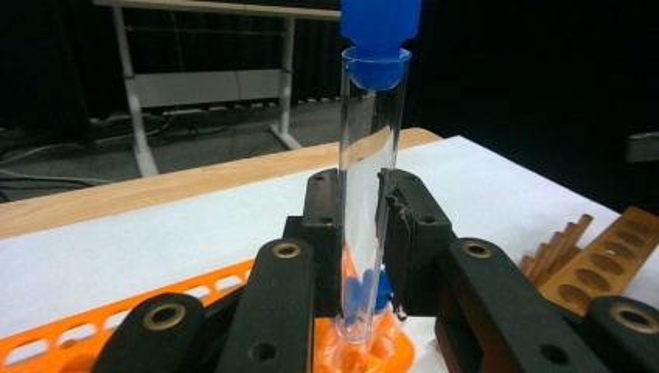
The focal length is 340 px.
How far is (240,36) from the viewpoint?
1970 millimetres

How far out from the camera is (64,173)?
1.461 metres

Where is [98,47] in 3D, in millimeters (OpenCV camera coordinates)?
(-1184, -716, 1714)

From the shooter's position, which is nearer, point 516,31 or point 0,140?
point 516,31

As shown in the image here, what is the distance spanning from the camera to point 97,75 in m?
1.774

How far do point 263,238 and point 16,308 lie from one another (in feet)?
0.655

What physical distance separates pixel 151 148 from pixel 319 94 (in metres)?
1.294

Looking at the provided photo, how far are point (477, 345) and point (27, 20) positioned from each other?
5.623 feet

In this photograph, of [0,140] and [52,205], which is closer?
[52,205]

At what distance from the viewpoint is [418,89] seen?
1.414 m

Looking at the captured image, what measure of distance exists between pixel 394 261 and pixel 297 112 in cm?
238.3

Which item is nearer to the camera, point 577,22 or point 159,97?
point 577,22

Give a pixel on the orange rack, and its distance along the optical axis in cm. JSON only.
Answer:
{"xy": [80, 333], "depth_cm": 20.5}

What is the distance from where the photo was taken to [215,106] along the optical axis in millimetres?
2193

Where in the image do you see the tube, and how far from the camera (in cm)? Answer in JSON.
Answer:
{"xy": [366, 187], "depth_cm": 7.6}

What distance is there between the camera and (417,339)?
0.909 ft

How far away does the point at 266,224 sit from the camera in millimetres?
376

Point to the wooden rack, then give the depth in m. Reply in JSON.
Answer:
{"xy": [606, 264], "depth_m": 0.260}

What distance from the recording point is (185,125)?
6.586ft

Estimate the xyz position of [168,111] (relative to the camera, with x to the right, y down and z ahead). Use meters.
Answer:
(-0.977, -0.461, 2.039)
